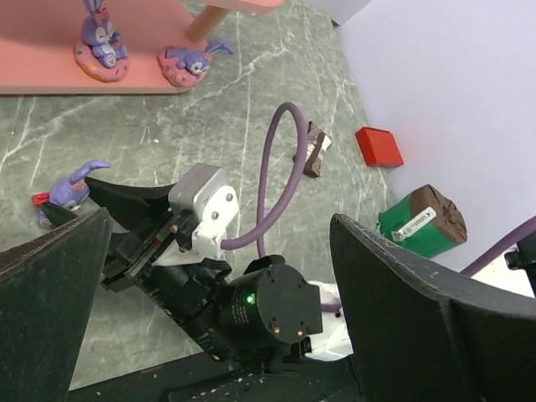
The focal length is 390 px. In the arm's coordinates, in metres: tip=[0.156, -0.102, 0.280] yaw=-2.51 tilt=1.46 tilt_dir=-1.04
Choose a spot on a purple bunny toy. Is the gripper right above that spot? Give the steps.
Purple bunny toy: at (69, 193)
Spot straight below the gripper: (22, 318)
Gap right in the picture ≈ 0.001 m
Gap up in the picture ≈ 0.103 m
Picture right, in the arm's axes = (cos(yaw), sin(yaw)) = (cos(-2.51), sin(-2.51)) = (-0.807, -0.590)
Picture up, in the arm's axes = (-sin(yaw), cos(yaw)) = (0.590, -0.807)
Move = gap right × picture right + gap up × picture up = 0.001 × (-0.807, -0.590) + 0.103 × (0.590, -0.807) = (0.060, -0.084) m
New position = tip + move = (0.156, -0.102) + (0.060, -0.084) = (0.216, -0.186) m
Distance to move = √(0.060² + (-0.084)²) = 0.103 m
Lined up (within 0.02 m)? 0.103 ≥ 0.02, so no
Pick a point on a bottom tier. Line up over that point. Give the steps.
Bottom tier: at (0, 21)
Spot straight below the gripper: (22, 318)
Gap right in the picture ≈ -0.103 m
Gap up in the picture ≈ 0.270 m
Picture right, in the arm's axes = (cos(yaw), sin(yaw)) = (cos(-2.51), sin(-2.51)) = (-0.807, -0.590)
Picture up, in the arm's axes = (-sin(yaw), cos(yaw)) = (0.590, -0.807)
Move = gap right × picture right + gap up × picture up = -0.103 × (-0.807, -0.590) + 0.270 × (0.590, -0.807) = (0.242, -0.157) m
New position = tip + move = (0.156, -0.102) + (0.242, -0.157) = (0.398, -0.259) m
Distance to move = √(0.242² + (-0.157)²) = 0.288 m
Lined up before moving (within 0.02 m)? 0.288 ≥ 0.02, so no
